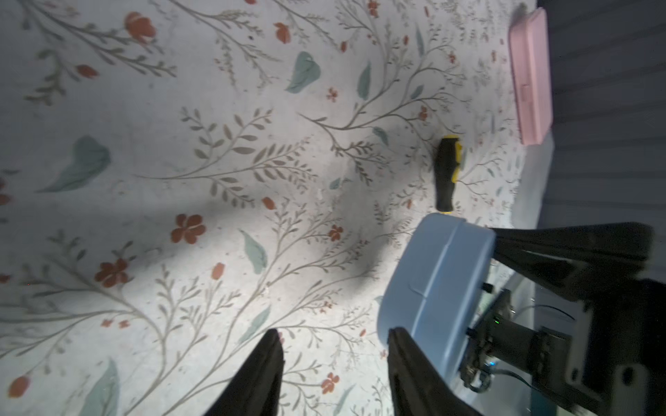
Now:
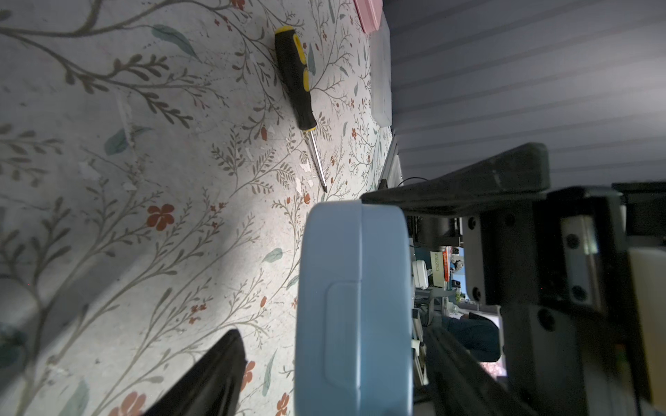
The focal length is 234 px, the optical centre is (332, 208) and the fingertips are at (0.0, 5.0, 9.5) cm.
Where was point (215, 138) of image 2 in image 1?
[378, 197]
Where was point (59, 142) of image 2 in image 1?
[316, 176]
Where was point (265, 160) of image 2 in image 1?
[403, 223]
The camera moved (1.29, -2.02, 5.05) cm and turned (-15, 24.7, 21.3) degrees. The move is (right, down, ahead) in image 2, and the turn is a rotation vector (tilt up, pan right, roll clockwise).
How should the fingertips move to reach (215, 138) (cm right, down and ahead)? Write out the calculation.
Same point in image 1: (378, 197)
Lens distortion: small
Corrected for the turn = (378, 197) rotated by (15, -24.7, -21.3) degrees = (257, 135)
Disparity in x = 257 - 215 = 42 px
Pixels from centre = 257 - 332 = -75 px
Depth = (focal length × move right - pixels from centre × move ahead) / disparity = (234 × 1.29 - (-75) × 5.05) / 42 = (301.86 - (-378.75)) / 42 = 680.61 / 42 = 16.2 cm
Right of the camera ≈ -8.1 cm
Down from the camera ≈ -4.5 cm
Offset = (right, down, depth) - fingertips = (-8.1, -4.5, 16.2) - (0.0, 5.0, 9.5) = (-8.1, -9.5, 6.7) cm
Is that point where the fingertips would close? no
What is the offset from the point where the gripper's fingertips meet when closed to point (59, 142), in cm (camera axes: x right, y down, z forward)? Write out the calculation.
Same point in image 1: (316, 176)
Lens distortion: small
Corrected for the turn = (316, 176) rotated by (15, -24.7, -21.3) degrees = (173, 132)
Disparity in x = 173 - 59 = 114 px
Pixels from centre = 173 - 332 = -159 px
Depth = (focal length × move right - pixels from centre × move ahead) / disparity = (234 × 1.29 - (-159) × 5.05) / 114 = (301.86 - (-802.95)) / 114 = 1104.81 / 114 = 9.7 cm
Right of the camera = (x - centre x) × depth / focal length = (59 - 332) × 9.7 / 234 = -11.3 cm
Down from the camera = (y - centre y) × depth / focal length = (142 - 208) × 9.7 / 234 = -2.7 cm
Offset = (right, down, depth) - fingertips = (-11.3, -2.7, 9.7) - (0.0, 5.0, 9.5) = (-11.3, -7.7, 0.2) cm
Is that point where the fingertips would close? no
